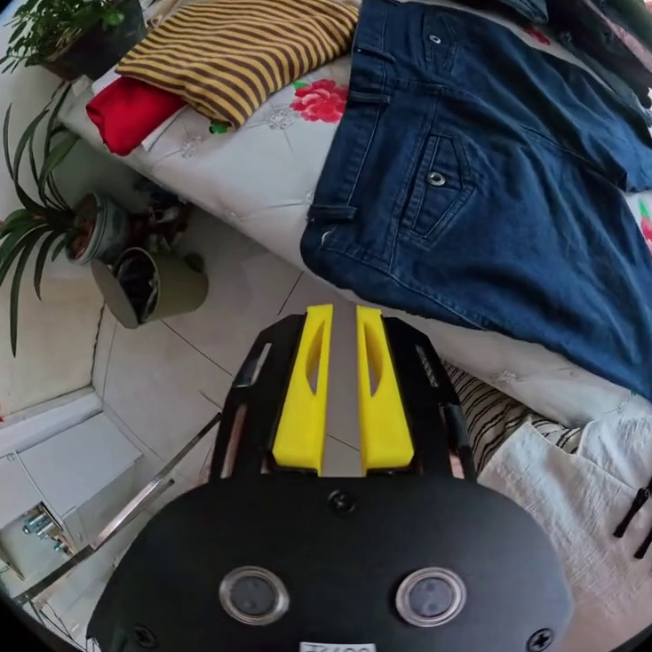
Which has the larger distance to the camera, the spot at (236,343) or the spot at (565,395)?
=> The spot at (236,343).
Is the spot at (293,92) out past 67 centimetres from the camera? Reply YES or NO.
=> NO.
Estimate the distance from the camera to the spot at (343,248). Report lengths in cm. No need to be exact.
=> 28 centimetres.
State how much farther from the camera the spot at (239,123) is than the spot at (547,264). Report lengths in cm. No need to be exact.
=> 4 centimetres.
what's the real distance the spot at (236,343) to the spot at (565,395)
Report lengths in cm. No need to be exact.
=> 141 centimetres.
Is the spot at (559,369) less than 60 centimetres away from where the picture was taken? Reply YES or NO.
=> YES.
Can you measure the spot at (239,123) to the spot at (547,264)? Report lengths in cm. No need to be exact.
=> 45 centimetres.
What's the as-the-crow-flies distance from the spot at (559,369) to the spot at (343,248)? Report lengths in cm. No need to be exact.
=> 37 centimetres.
